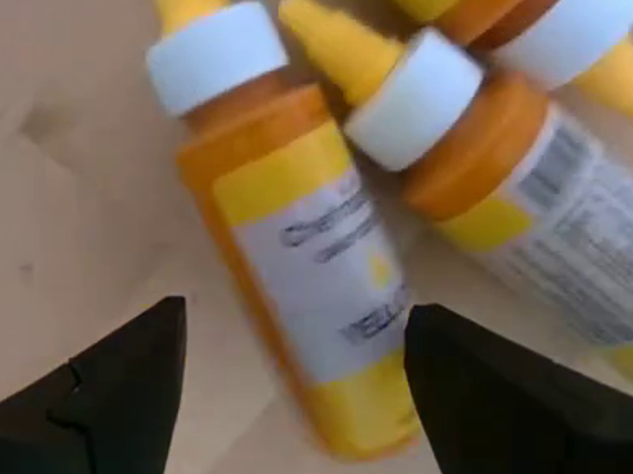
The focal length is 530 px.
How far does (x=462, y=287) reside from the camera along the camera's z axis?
5.27 inches

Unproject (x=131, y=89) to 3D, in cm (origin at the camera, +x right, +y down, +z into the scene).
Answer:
(-4.2, -3.3, 11.4)

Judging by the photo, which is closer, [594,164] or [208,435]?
[594,164]

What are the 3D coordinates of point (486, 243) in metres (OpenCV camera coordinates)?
(0.032, 0.001, 0.107)

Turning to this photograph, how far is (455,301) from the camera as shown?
134 mm

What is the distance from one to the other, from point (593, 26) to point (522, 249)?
0.042m

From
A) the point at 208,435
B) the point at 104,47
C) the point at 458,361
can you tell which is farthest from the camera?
the point at 208,435

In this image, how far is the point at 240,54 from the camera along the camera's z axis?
0.092 m

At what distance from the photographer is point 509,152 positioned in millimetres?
98

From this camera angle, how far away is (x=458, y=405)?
0.282ft

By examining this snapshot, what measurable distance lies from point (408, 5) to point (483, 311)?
74 millimetres

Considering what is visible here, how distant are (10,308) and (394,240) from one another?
94mm

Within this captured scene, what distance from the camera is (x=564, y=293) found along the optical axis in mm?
107

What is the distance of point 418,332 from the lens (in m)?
0.099

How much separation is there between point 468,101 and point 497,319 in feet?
0.199

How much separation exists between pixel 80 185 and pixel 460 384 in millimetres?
90

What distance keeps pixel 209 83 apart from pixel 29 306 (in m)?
0.073

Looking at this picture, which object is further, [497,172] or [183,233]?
[183,233]

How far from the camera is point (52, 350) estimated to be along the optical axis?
12.2 cm

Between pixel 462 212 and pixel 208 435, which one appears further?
pixel 208 435

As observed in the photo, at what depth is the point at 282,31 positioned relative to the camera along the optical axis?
4.57 inches

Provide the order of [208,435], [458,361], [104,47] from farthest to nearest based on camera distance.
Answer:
[208,435]
[104,47]
[458,361]

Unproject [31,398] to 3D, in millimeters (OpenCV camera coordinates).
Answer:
(-35, 20, 60)
